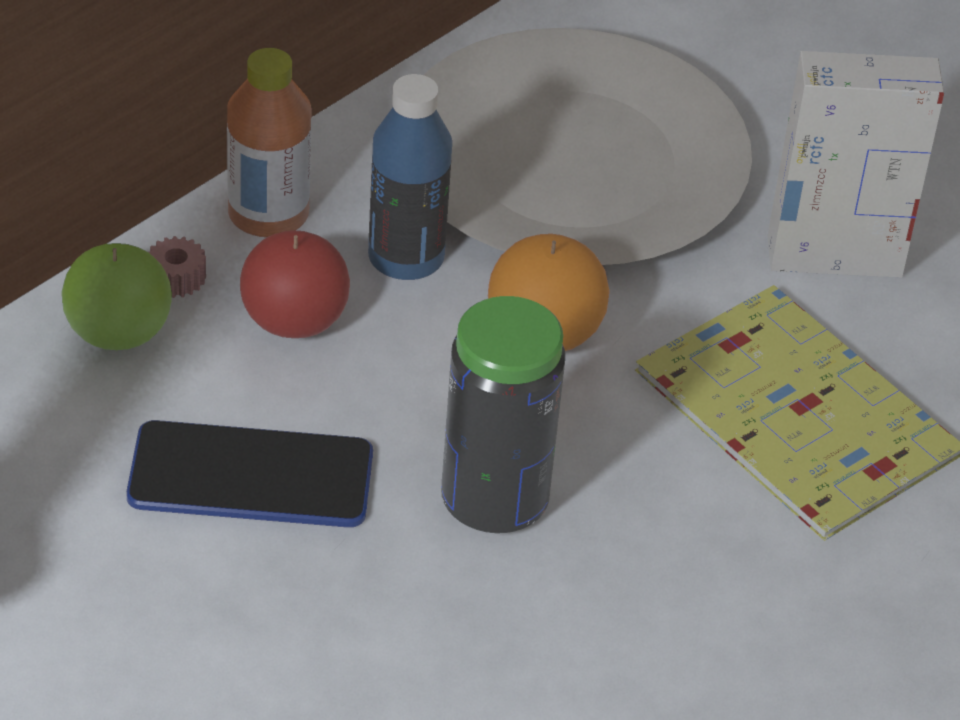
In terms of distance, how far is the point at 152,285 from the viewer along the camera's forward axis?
189.0 centimetres

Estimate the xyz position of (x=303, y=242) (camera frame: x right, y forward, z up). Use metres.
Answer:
(-0.118, 1.911, 0.078)

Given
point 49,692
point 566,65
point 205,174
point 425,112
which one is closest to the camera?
point 49,692

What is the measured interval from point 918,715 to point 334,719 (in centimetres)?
35.7

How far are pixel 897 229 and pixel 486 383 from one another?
39.5 cm

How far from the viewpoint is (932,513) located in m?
1.87

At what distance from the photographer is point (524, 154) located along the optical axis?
6.830 ft

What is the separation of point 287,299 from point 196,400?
0.296ft

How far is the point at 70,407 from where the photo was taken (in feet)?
6.19

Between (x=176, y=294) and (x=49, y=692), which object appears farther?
(x=176, y=294)

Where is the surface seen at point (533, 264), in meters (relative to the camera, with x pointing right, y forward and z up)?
(0.036, 1.901, 0.063)

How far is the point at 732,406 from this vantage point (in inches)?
75.20

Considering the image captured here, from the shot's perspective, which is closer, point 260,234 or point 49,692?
point 49,692

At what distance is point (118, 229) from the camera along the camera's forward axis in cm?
263.3

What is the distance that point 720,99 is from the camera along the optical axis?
6.940 ft

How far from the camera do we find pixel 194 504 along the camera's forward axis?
71.79 inches

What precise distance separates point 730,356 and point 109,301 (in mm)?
420

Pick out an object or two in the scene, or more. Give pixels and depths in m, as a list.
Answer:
- bottle (410, 183): 1.924 m
- jar (502, 414): 1.745 m
